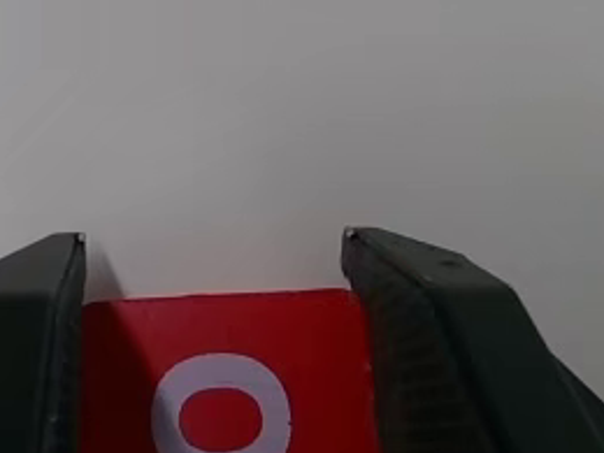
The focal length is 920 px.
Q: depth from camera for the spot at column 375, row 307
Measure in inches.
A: Roughly 3.7 in from the viewpoint.
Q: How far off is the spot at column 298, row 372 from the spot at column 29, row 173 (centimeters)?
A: I'd say 4.4 cm.
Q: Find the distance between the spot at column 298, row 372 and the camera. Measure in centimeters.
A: About 10.5 cm from the camera.
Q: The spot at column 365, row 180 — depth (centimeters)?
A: Its depth is about 12.2 cm.
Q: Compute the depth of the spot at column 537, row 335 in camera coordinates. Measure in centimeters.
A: It's about 7.7 cm away.
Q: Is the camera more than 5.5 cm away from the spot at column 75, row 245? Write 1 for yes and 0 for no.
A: 1
